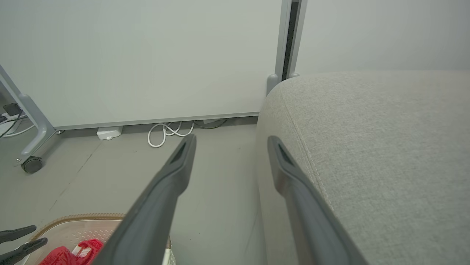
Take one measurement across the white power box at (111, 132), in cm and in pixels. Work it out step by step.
True size ≈ 9.9 cm
Endpoints: (97, 134), (121, 132)
Size in pixels = sqrt((121 - 97)^2 + (134 - 132)^2) = 24 px
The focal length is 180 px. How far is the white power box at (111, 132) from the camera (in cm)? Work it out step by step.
Distance = focal length * true size / size in pixels = 180 * 9.9 / 24 = 74.2 cm
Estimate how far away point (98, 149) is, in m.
0.73
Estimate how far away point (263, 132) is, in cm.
38.1
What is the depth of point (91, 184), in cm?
60.0
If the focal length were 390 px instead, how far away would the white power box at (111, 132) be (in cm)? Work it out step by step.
Distance = focal length * true size / size in pixels = 390 * 9.9 / 24 = 160.9 cm
